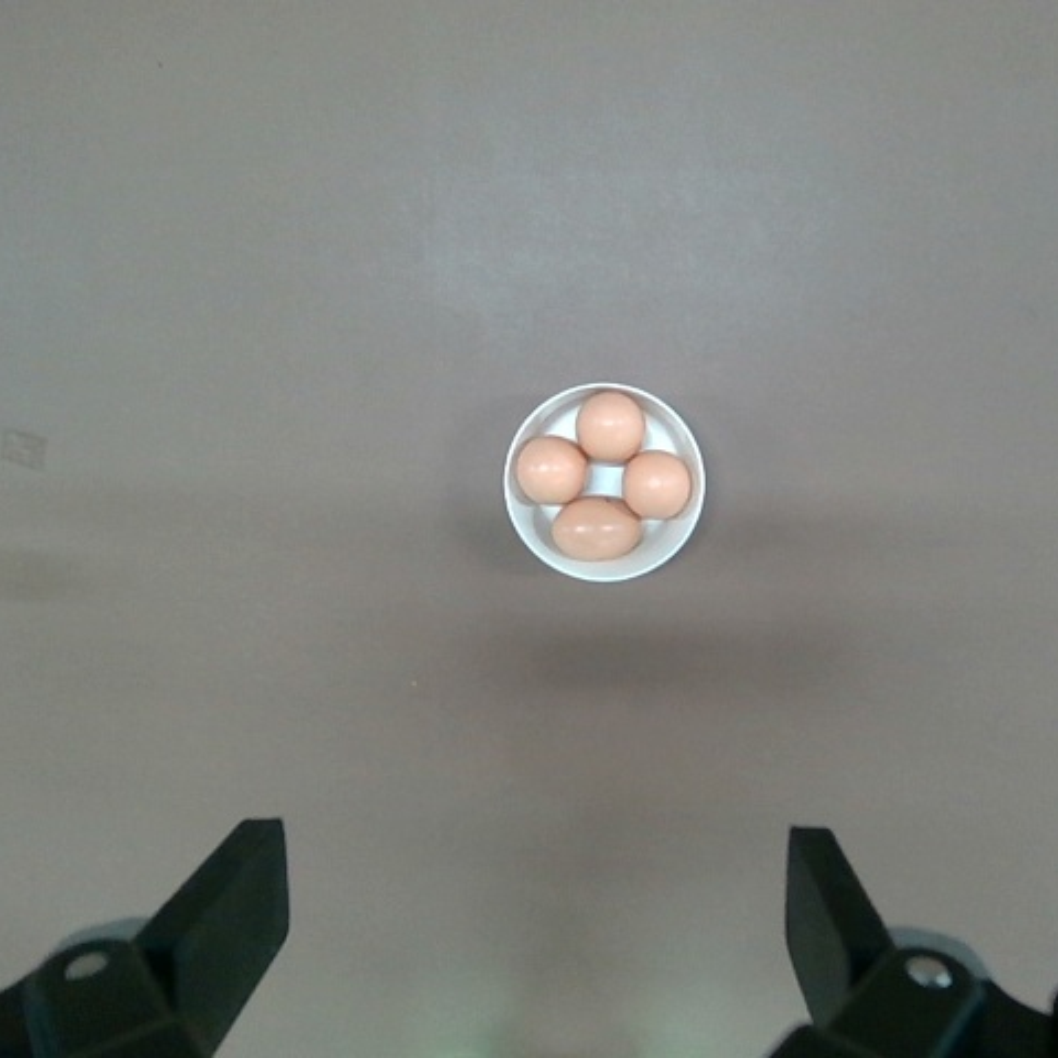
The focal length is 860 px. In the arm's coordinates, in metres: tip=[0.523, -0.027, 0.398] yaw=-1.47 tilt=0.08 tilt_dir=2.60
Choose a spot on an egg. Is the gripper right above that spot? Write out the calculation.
Egg: at (611, 419)
Where the gripper would land: (605, 524)
Gap right in the image ~ 0.004 m
Gap up in the image ~ 0.064 m
Image right, in the arm's axes = (cos(yaw), sin(yaw)) = (cos(-1.47), sin(-1.47)) = (0.101, -0.995)
Image up, in the arm's axes = (-sin(yaw), cos(yaw)) = (0.995, 0.101)
Move = gap right * image right + gap up * image up = 0.004 * (0.101, -0.995) + 0.064 * (0.995, 0.101) = (0.064, 0.002) m
Target = tip + move = (0.523, -0.027) + (0.064, 0.002) = (0.587, -0.025) m
Length of the move = sqrt(0.064**2 + 0.002**2) = 0.064 m
Lined up (within 0.02 m)? 0.064 >= 0.02, so no
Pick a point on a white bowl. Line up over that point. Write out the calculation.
White bowl: at (666, 430)
Where the gripper would land: (605, 524)
Gap right in the image ~ 0.038 m
Gap up in the image ~ 0.055 m
Image right, in the arm's axes = (cos(yaw), sin(yaw)) = (cos(-1.47), sin(-1.47)) = (0.101, -0.995)
Image up, in the arm's axes = (-sin(yaw), cos(yaw)) = (0.995, 0.101)
Move = gap right * image right + gap up * image up = 0.038 * (0.101, -0.995) + 0.055 * (0.995, 0.101) = (0.059, -0.032) m
Target = tip + move = (0.523, -0.027) + (0.059, -0.032) = (0.582, -0.059) m
Length of the move = sqrt(0.059**2 + (-0.032)**2) = 0.067 m
Lined up before moving (within 0.02 m)? 0.067 >= 0.02, so no
